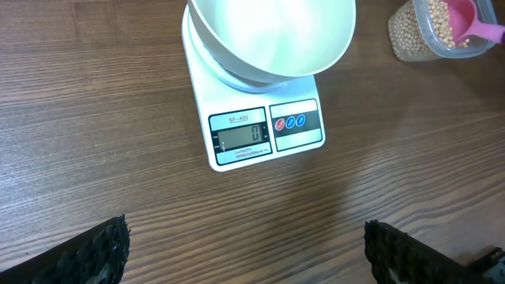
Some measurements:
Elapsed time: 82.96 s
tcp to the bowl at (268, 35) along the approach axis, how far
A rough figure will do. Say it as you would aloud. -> twenty-four centimetres
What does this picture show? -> A wooden table is seen from above, with a pale bowl on a white digital device, a clear container of small beige pieces with a pink scoop, and dark gripper fingers at the bottom edge.
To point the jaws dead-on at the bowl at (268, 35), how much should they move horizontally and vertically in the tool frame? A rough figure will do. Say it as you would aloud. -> right by two centimetres; up by five centimetres
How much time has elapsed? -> 82.96 seconds
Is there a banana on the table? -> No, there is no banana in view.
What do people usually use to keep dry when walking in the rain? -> An umbrella or raincoat
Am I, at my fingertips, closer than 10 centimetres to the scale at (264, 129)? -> no
